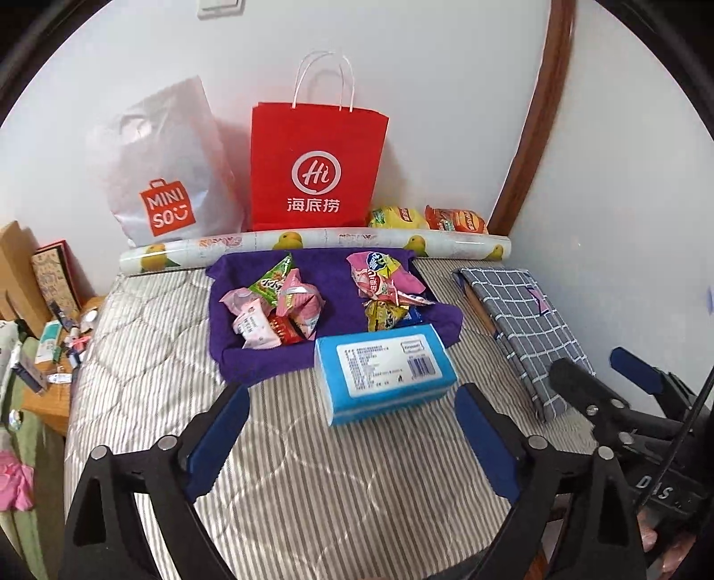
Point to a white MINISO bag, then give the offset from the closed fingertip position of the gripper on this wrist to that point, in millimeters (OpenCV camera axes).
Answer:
(168, 179), offset (-290, -241, 192)

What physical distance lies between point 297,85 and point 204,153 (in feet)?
0.669

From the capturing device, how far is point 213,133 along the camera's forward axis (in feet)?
1.121

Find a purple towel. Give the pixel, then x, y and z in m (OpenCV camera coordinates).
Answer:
(330, 286), at (-0.036, -0.040, 0.458)

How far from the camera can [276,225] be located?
0.489 metres

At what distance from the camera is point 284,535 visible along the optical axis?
200 mm

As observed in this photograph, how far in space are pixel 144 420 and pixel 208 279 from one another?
0.857 feet

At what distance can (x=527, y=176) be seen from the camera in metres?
0.602

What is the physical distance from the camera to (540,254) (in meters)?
0.636

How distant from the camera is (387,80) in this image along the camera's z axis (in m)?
0.418

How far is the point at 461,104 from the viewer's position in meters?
0.478

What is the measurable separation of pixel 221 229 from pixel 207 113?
0.215 m

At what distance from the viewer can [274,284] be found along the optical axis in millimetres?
393

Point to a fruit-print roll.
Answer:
[313,243]

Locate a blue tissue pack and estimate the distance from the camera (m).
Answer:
(384, 370), 0.295 m

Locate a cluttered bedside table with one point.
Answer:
(49, 348)

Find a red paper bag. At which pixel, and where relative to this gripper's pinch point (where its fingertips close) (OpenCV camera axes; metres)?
[315, 170], offset (-0.063, -0.274, 0.291)

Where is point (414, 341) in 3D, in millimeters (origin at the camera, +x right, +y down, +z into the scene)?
(76, 39, 330)

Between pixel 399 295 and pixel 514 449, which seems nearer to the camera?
pixel 514 449

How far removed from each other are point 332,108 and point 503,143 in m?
0.517

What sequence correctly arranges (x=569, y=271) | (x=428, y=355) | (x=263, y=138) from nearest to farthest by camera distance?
(x=428, y=355) < (x=263, y=138) < (x=569, y=271)

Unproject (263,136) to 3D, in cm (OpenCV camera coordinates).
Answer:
(-14.1, -27.5, 35.4)

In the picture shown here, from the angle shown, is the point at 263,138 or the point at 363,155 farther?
the point at 363,155
